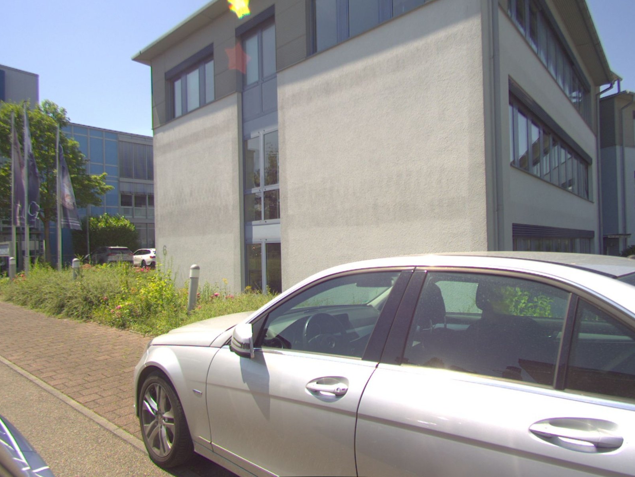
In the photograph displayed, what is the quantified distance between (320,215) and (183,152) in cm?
720

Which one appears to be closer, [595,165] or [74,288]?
[74,288]

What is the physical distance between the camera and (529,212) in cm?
941

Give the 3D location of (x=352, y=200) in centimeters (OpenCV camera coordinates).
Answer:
(84, -89, 945)

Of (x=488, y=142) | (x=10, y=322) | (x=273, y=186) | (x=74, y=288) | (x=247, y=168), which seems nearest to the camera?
(x=488, y=142)

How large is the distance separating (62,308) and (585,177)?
70.1 ft

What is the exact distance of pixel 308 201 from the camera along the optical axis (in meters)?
10.4

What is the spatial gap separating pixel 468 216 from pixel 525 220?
2400 mm

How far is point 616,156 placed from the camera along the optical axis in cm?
2044

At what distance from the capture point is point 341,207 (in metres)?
9.64

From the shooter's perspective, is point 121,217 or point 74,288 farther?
point 121,217

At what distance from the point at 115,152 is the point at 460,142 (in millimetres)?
35756

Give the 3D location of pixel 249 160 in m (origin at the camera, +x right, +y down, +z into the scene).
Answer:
(-2.20, -2.47, 12.91)

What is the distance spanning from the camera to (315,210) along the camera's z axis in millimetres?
10234

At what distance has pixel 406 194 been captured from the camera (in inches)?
333

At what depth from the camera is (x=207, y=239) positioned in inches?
535

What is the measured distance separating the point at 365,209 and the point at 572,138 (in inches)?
392

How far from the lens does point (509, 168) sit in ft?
27.0

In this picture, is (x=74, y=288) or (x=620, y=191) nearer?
(x=74, y=288)

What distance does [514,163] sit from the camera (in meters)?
8.45

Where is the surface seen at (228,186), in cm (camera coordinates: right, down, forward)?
(-286, -163, 1277)

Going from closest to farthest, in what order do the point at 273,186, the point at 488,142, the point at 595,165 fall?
the point at 488,142
the point at 273,186
the point at 595,165

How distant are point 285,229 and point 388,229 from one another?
3.33m
